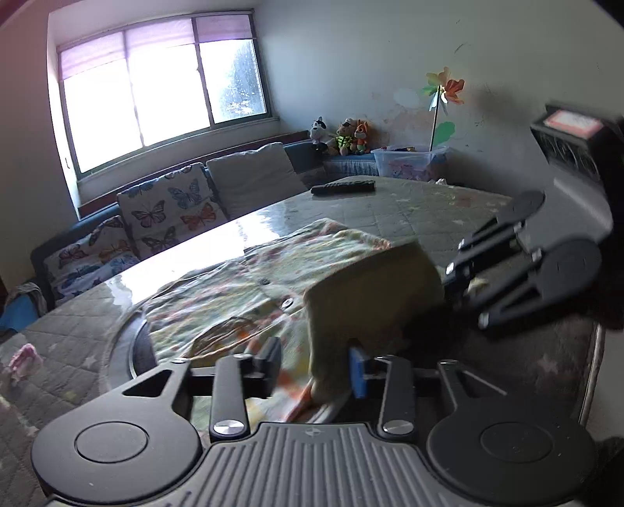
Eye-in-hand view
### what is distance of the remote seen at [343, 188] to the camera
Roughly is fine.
Estimated at 28 inches.

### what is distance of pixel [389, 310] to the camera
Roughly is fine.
Estimated at 7 inches.

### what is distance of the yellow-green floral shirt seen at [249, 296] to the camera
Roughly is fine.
Estimated at 14 inches.

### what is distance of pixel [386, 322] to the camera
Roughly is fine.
Estimated at 7 inches.

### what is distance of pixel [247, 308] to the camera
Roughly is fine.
Estimated at 13 inches.

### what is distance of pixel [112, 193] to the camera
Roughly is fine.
Estimated at 66 inches.

